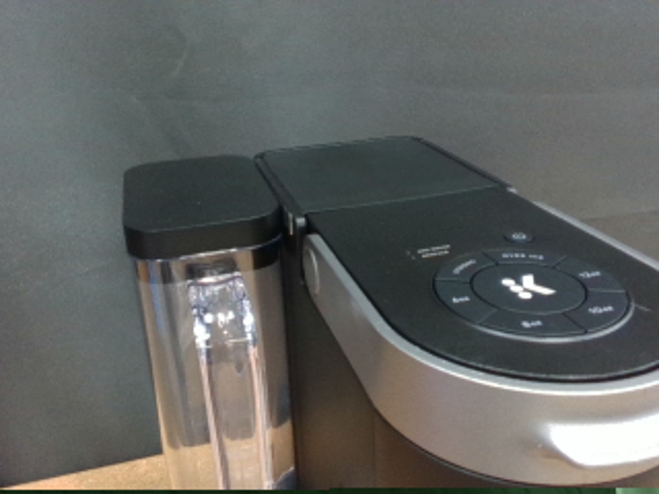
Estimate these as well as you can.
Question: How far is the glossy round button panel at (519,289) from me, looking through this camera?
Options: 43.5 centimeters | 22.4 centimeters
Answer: 22.4 centimeters

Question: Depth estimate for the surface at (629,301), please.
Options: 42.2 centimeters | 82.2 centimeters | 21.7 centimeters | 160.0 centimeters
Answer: 21.7 centimeters

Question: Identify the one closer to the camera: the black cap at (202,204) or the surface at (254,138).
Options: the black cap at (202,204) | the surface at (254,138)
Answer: the black cap at (202,204)

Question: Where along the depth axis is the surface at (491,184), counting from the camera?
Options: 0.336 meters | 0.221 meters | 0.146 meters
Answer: 0.336 meters

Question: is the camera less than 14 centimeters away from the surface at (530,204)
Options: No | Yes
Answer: No

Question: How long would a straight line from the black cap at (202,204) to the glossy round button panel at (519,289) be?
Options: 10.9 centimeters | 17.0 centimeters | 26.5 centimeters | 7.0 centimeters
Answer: 17.0 centimeters

